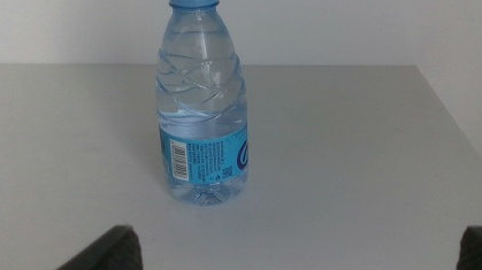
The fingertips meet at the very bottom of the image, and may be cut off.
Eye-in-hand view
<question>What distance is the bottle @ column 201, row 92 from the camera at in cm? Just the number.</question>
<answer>35.5</answer>
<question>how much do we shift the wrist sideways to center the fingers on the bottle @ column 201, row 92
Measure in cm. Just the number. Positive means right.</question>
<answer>-5.7</answer>
